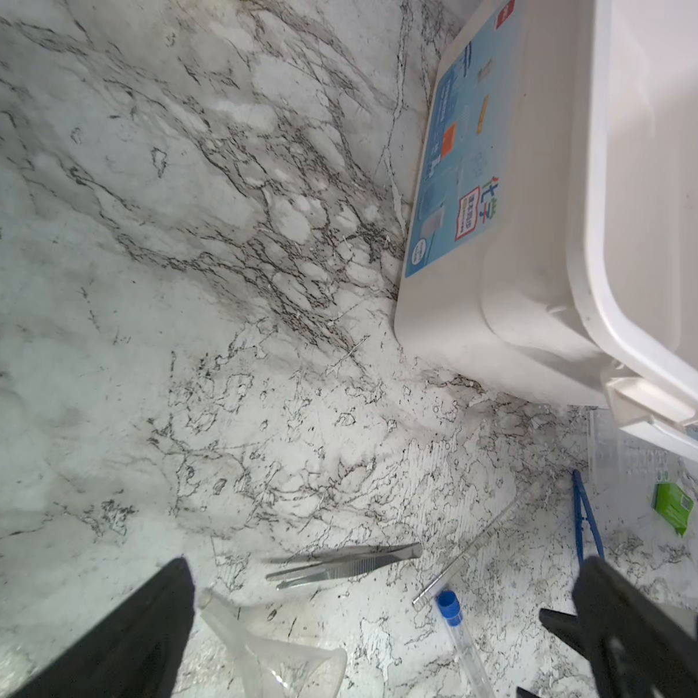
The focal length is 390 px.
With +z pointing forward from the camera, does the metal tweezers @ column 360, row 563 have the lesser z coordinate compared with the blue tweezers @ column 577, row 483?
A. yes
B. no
A.

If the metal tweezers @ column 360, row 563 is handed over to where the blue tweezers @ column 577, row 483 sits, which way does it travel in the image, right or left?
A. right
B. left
A.

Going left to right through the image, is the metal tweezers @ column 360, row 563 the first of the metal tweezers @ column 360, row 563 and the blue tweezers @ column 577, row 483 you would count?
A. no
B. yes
B.

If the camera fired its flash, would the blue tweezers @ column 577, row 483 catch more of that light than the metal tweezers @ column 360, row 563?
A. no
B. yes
A.

